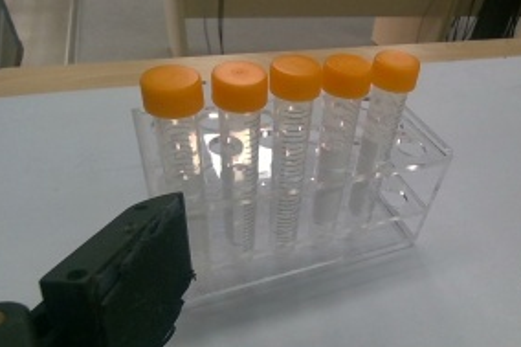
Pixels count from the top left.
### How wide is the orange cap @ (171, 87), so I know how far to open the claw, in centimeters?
2.0 cm.

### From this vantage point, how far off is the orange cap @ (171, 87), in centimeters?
13.5 cm.

